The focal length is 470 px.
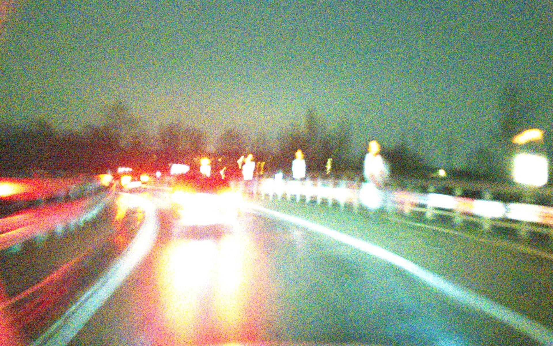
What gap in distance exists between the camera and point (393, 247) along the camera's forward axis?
10.0 metres

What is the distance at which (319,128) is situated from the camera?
25247mm

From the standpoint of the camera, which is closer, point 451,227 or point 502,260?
point 502,260

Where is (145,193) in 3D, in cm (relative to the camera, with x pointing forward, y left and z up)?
(3094, 899, -147)

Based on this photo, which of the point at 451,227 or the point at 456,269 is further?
the point at 451,227

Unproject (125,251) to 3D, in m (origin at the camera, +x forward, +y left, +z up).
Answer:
(9.69, 3.25, -1.61)

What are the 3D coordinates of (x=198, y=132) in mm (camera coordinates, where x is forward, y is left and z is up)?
(39326, 6986, 3022)

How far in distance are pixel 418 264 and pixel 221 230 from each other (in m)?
4.52

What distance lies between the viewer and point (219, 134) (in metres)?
32.6

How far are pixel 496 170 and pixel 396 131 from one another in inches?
302

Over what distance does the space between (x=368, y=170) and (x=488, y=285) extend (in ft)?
36.8

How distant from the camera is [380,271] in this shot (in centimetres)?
770

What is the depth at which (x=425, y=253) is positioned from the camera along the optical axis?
9.39 m

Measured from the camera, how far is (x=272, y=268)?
7.95 m

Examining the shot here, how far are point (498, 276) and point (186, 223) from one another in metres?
6.35

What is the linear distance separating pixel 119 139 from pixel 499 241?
193 feet

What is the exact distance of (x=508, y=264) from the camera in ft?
27.0

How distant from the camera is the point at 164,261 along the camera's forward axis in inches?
340

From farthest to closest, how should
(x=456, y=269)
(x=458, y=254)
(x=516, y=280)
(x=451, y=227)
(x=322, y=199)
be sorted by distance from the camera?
1. (x=322, y=199)
2. (x=451, y=227)
3. (x=458, y=254)
4. (x=456, y=269)
5. (x=516, y=280)

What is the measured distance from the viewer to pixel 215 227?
10599 mm

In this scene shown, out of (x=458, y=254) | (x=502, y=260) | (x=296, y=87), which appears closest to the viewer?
(x=502, y=260)

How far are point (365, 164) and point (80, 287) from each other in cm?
1289

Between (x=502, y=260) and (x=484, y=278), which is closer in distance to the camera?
(x=484, y=278)
